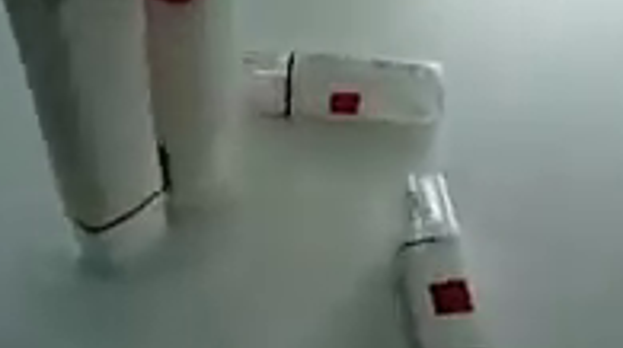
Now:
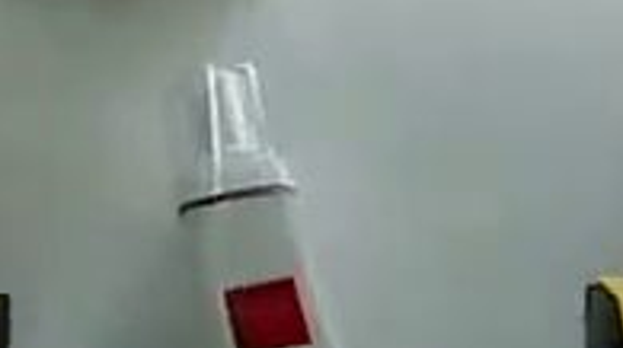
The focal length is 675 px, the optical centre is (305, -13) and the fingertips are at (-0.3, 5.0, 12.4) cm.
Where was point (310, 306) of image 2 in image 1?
[472, 295]
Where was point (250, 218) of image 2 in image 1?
[438, 252]
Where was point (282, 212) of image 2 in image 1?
[455, 249]
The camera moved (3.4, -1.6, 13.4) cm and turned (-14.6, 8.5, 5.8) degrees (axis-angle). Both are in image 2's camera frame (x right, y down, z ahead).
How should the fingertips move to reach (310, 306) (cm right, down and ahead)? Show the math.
Match in image 1: (472, 295)
Lens distortion: too large to triangulate
Estimated depth ≈ 12.6 cm
Right of the camera ≈ 0.1 cm
Down from the camera ≈ 6.5 cm
From the fingertips = (right, down, depth) − fingertips = (0.1, 6.5, 12.6) − (-0.3, 5.0, 12.4) = (0.4, 1.5, 0.2) cm
Between the fingers? maybe
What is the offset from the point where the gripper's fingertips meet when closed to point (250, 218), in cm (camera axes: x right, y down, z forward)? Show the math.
Match in image 1: (438, 252)
Lens distortion: too large to triangulate
Estimated depth ≈ 13.9 cm
Right of the camera ≈ -1.2 cm
Down from the camera ≈ 5.0 cm
From the fingertips = (right, down, depth) − fingertips = (-1.2, 5.0, 13.9) − (-0.3, 5.0, 12.4) = (-0.9, 0.0, 1.5) cm
Between the fingers? maybe
